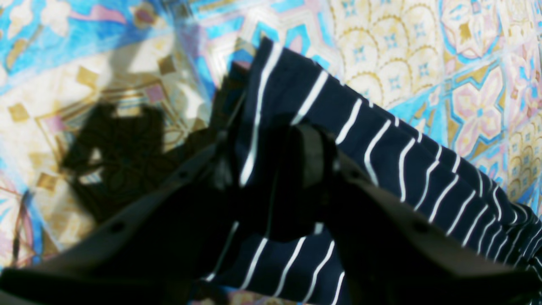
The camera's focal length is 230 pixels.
1. How far away from the viewer does pixel (107, 135) sit (centimeters)? Just the number.
11.1
2. Distance of pixel (402, 87) from the lens (centimeters)? Just the number.
17.4
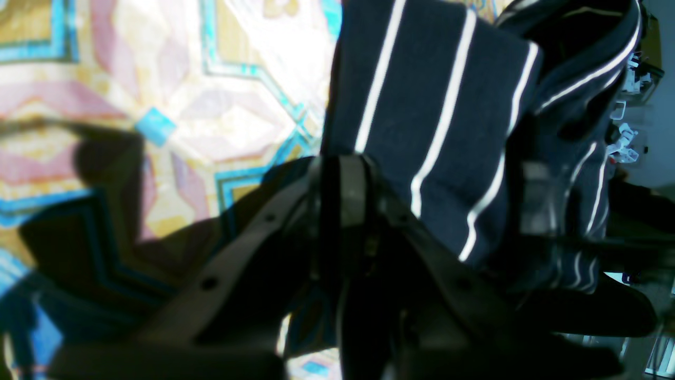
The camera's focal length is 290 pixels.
3. How far away from the viewer does pixel (428, 264) sit (centimeters)? Just the number.
6.8
4. Distance of pixel (415, 25) from the lens (centimeters)? Just the number.
12.7
